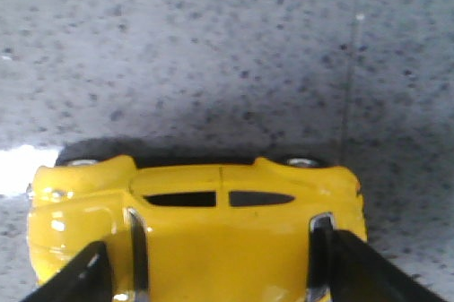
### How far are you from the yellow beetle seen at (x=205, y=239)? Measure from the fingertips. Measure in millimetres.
12 mm

